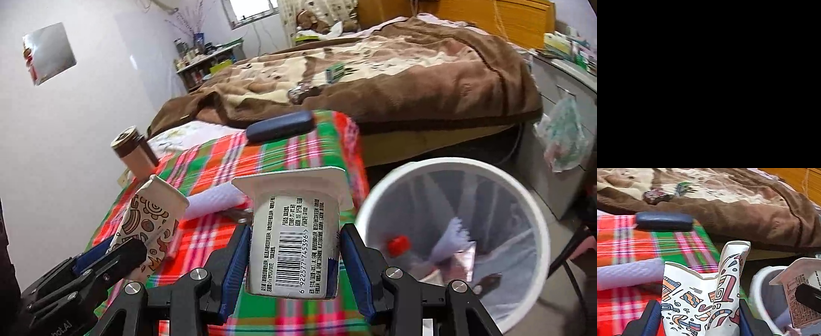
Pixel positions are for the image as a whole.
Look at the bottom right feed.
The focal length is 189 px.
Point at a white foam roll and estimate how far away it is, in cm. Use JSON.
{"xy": [630, 276], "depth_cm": 25.2}
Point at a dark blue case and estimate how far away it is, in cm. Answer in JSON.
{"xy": [663, 221], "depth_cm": 43.5}
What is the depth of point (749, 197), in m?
1.12
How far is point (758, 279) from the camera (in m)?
0.35
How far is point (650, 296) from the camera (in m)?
0.27
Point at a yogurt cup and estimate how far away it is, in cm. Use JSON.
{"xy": [803, 315], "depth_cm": 15.2}
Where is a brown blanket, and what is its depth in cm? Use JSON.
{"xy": [700, 193], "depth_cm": 97.3}
